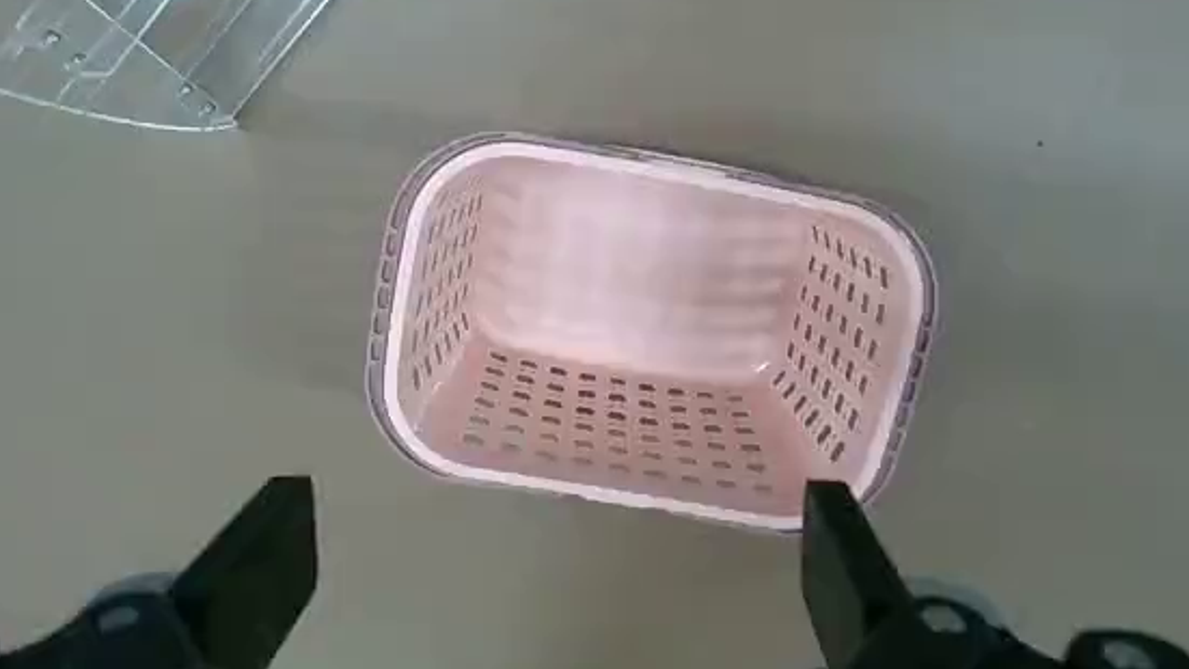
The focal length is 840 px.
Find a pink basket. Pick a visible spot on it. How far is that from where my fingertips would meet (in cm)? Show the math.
Where the fingertips would meet: at (563, 493), depth ~ 15.6 cm
Pink basket: at (620, 326), depth ~ 62.7 cm
Forward = object depth - fingertip depth = 62.7 - 15.6 = 47.1 cm
Right of the fingertips ~ 1.8 cm
Down from the fingertips ~ 2.8 cm
Straight-line distance = sqrt(forward**2 + right**2 + down**2) = sqrt(47.1**2 + 1.8**2 + 2.8**2) = 47.2 cm
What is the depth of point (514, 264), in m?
0.617
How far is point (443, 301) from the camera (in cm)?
54.4
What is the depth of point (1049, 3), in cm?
59.6
